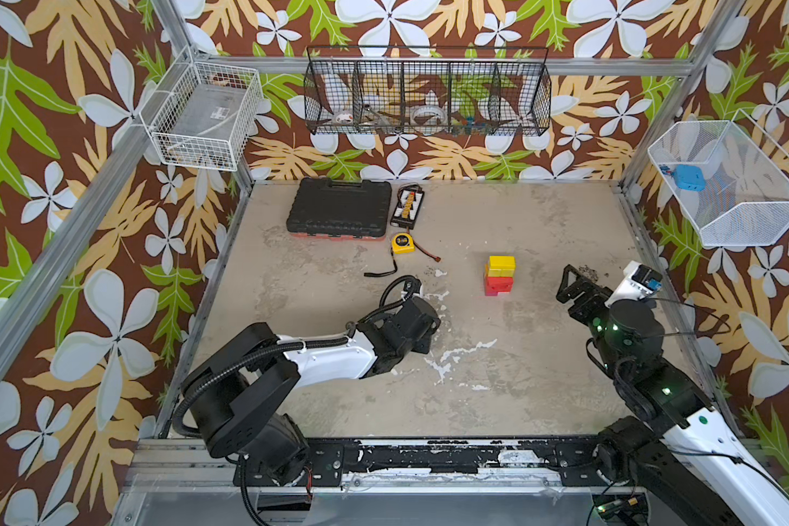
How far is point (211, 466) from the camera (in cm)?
76.6
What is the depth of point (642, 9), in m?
0.864
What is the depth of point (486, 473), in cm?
74.8
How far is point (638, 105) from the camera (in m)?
1.058
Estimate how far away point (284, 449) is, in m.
0.614
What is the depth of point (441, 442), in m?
0.782
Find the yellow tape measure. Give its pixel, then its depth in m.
(403, 243), 1.061 m
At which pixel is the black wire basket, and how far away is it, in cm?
(403, 89), 98.6 cm
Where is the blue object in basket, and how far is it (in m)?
(687, 176), 0.878 m
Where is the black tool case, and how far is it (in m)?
(327, 208), 1.105 m
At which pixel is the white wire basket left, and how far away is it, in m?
(202, 114), 0.869 m
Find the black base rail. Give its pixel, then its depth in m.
(325, 462), 0.755 m
